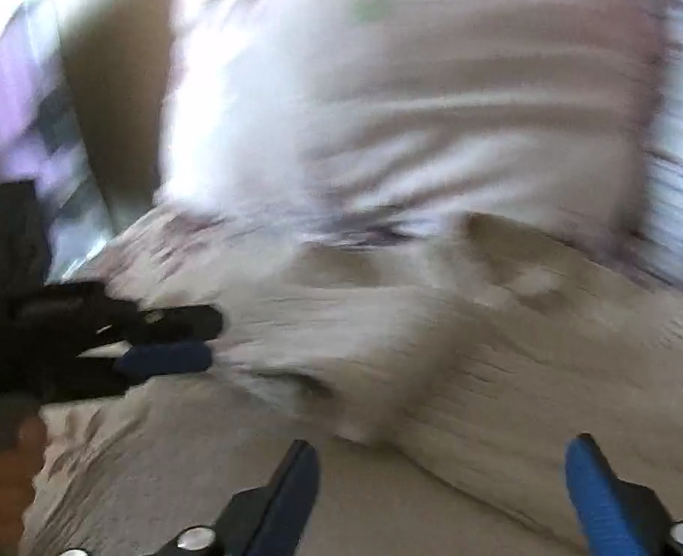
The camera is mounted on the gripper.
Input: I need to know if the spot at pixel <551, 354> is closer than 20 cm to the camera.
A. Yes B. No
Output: B
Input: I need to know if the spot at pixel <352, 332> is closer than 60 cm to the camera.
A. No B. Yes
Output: B
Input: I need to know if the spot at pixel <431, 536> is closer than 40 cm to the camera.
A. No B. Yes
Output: B
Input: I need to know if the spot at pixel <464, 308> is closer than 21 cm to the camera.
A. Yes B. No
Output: B
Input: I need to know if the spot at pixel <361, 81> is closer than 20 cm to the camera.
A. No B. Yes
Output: A
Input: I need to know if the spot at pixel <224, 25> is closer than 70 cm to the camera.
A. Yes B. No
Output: A
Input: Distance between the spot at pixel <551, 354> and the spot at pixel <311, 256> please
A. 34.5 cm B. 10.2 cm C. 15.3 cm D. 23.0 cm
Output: D
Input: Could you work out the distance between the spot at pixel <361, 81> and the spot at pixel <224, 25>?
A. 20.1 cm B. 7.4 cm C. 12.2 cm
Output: A
